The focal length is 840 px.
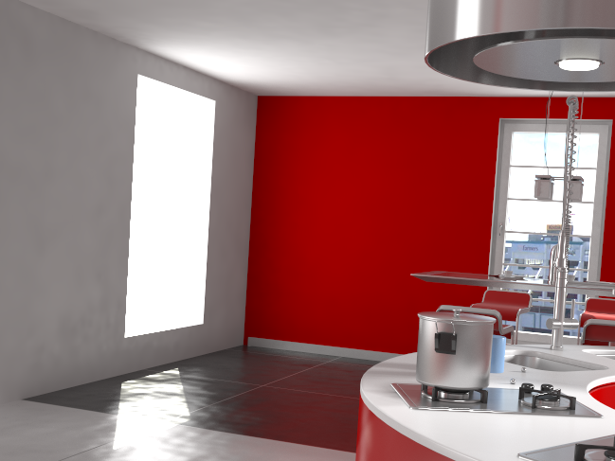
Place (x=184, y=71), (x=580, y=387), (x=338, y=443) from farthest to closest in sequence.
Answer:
1. (x=184, y=71)
2. (x=338, y=443)
3. (x=580, y=387)

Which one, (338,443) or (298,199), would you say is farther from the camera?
(298,199)

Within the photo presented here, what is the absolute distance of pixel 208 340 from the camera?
8079 mm

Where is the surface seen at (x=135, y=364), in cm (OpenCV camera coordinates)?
(-142, 111, 691)

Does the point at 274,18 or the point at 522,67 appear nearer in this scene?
the point at 522,67

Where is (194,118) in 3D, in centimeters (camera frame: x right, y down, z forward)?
(-106, -105, 803)

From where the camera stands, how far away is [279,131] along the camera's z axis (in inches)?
342

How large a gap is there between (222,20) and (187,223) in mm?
2813

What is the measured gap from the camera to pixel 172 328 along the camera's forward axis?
293 inches

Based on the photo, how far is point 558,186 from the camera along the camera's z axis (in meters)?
7.77

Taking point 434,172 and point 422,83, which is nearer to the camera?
point 422,83

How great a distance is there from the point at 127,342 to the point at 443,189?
130 inches

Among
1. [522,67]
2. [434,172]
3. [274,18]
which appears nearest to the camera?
[522,67]

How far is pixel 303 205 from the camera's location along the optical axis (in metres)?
8.57

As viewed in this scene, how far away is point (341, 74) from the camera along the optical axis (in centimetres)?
727

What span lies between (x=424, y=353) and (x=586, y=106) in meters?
6.18

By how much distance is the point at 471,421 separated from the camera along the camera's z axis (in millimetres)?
1790

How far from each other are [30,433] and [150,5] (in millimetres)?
2697

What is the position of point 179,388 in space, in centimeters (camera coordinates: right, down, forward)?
(-97, 120, 632)

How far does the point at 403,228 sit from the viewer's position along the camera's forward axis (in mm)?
8181

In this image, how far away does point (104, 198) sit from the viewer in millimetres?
6409

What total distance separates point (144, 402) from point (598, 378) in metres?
3.91

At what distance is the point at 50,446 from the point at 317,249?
434 cm
